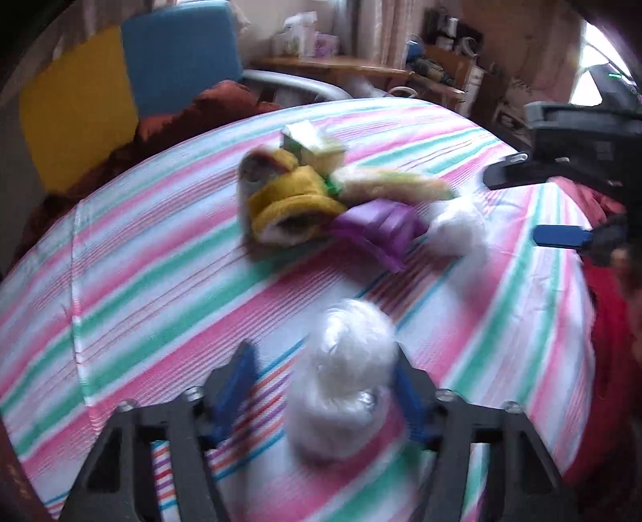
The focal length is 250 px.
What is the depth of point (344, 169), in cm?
18.4
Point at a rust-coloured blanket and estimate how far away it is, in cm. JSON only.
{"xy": [193, 117], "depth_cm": 29.5}
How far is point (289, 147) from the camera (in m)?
0.22
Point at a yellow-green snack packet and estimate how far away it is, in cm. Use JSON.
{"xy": [393, 185], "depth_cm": 16.9}
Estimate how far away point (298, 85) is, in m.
0.49
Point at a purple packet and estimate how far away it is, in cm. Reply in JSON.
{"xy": [381, 229], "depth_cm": 14.2}
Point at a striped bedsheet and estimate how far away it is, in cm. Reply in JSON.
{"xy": [141, 281], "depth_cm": 14.1}
